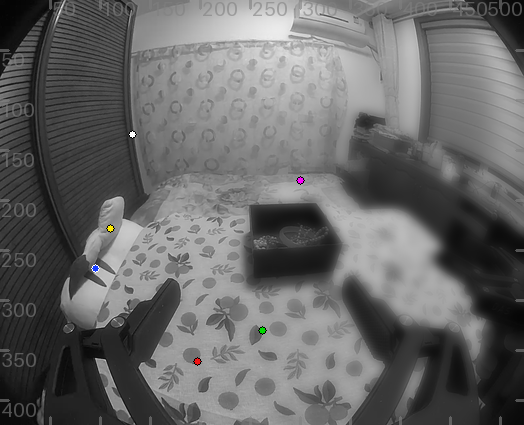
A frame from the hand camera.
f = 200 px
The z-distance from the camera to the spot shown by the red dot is 6.9 inches.
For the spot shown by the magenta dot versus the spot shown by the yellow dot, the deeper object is the spot shown by the magenta dot.
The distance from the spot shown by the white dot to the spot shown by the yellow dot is 34.1 inches.
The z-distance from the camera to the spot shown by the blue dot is 15.1 inches.
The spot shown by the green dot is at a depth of 8.5 inches.
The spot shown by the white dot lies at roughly 38.3 inches from the camera.
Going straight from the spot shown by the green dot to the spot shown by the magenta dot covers 52.2 inches.
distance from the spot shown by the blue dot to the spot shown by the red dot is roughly 16.5 inches
